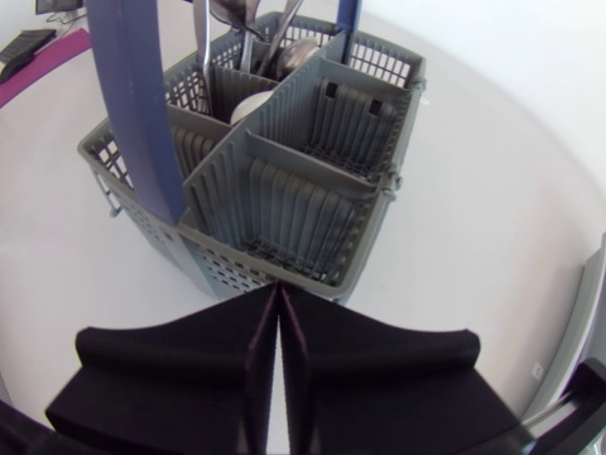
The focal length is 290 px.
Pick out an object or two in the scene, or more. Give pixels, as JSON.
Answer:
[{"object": "basket", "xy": [294, 216]}]

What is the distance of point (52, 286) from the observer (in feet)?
0.592

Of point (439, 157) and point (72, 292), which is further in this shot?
point (439, 157)

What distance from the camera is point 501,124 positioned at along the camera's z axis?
1.250 ft

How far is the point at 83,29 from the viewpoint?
457 mm

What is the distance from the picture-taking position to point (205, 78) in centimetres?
21.5

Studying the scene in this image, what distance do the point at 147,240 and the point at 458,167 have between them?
34.1 cm

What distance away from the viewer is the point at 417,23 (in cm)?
50.0

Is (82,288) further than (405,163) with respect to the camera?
No

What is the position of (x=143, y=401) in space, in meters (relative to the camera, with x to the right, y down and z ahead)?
(-0.024, 0.027, 0.033)

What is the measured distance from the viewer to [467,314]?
0.217 m

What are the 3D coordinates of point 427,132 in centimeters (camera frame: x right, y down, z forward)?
(16.1, -11.9, 32.9)

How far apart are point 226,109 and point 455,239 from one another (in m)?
0.246

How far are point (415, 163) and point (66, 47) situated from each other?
78.4 cm

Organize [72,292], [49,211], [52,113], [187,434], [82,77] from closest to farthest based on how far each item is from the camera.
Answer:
[187,434] < [72,292] < [49,211] < [52,113] < [82,77]

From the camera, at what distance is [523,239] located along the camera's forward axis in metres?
0.265

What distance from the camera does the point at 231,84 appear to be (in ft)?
0.707

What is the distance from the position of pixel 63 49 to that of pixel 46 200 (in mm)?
516
